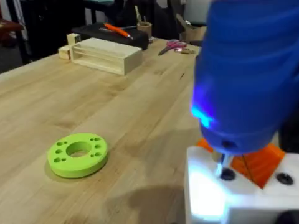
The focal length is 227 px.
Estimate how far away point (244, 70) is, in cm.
7.5
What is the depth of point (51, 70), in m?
0.634
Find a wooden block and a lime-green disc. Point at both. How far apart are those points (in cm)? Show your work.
Wooden block: pixel (106, 55), depth ≈ 66.2 cm
Lime-green disc: pixel (77, 154), depth ≈ 37.2 cm
Difference across the image ≈ 24.1 cm
Depth difference = 66.2 − 37.2 = 29.0 cm
Straight-line distance = √(difference across the image² + depth difference²) = √(24.1² + 29.0²) = 37.7 cm
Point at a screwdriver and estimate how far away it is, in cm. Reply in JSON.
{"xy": [252, 74], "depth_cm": 7.5}
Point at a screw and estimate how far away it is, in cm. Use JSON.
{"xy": [226, 175], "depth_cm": 11.7}
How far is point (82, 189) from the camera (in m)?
0.323
